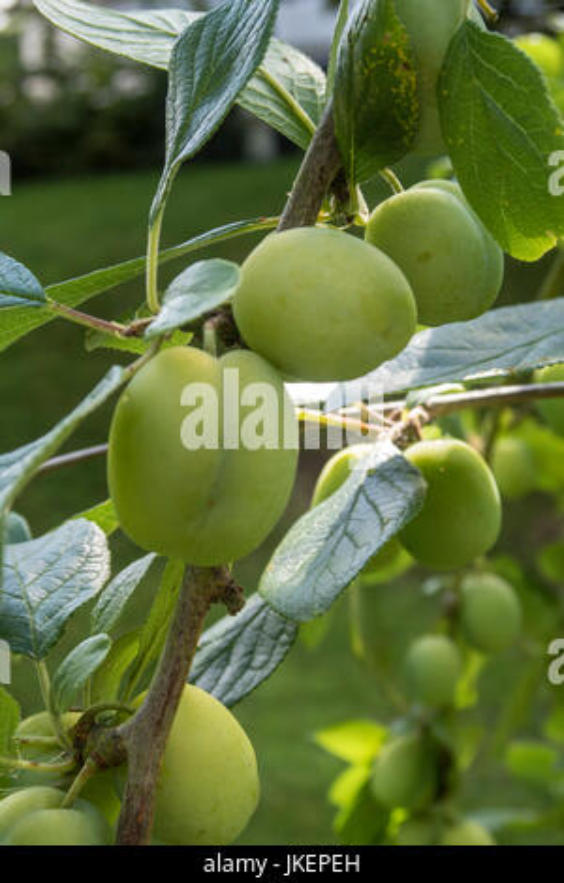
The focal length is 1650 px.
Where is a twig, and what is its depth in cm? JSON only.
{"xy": [166, 697], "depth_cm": 36.1}
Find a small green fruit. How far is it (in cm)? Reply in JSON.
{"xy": [324, 305], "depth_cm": 34.7}
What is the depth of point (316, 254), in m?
0.348
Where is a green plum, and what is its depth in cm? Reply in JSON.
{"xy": [211, 472], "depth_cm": 33.5}
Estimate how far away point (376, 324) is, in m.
0.354
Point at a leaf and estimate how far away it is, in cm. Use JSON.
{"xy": [343, 534], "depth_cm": 39.1}
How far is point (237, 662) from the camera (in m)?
0.464
